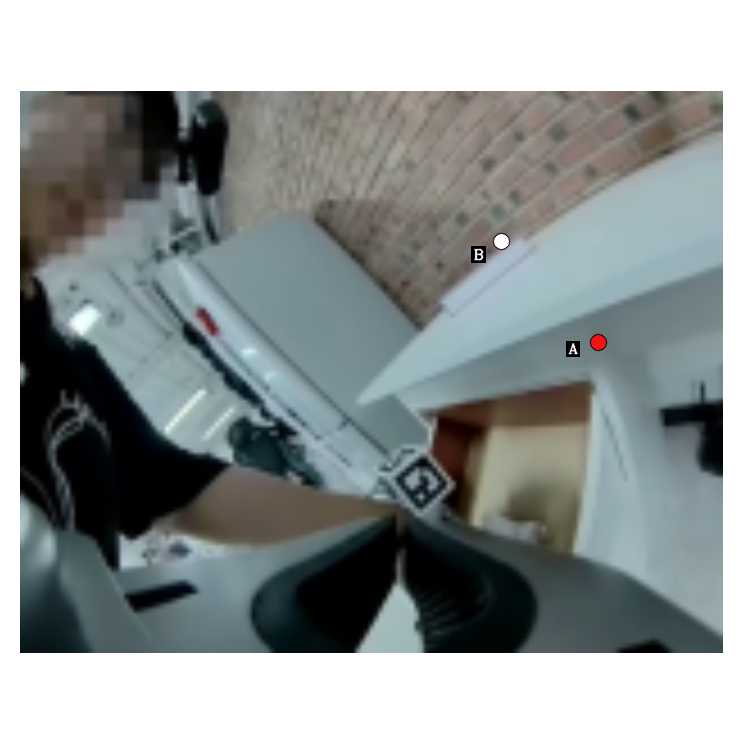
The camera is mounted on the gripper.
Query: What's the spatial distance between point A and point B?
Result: I'd say 64 centimetres.
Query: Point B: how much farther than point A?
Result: Looks like 47 centimetres.
